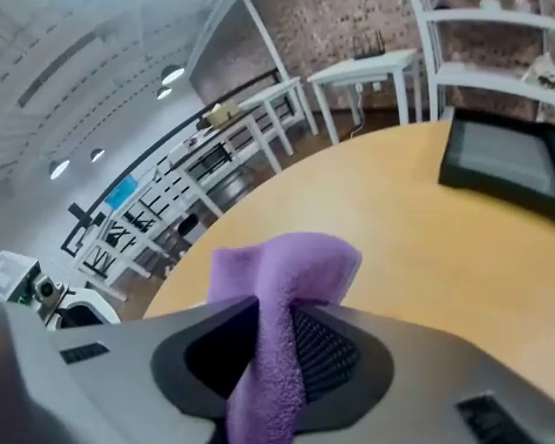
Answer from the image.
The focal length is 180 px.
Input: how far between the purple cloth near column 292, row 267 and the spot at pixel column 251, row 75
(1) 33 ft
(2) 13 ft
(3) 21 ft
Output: (2) 13 ft
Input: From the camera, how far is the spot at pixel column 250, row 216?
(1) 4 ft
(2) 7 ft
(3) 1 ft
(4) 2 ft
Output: (3) 1 ft
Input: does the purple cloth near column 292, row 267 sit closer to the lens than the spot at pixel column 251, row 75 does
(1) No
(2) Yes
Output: (2) Yes
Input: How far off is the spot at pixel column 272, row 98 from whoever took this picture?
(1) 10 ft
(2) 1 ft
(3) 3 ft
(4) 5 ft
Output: (4) 5 ft
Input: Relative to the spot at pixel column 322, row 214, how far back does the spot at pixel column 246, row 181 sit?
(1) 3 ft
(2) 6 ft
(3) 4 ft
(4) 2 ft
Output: (2) 6 ft
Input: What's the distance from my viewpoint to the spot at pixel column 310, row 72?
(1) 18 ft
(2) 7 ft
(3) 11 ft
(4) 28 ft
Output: (2) 7 ft
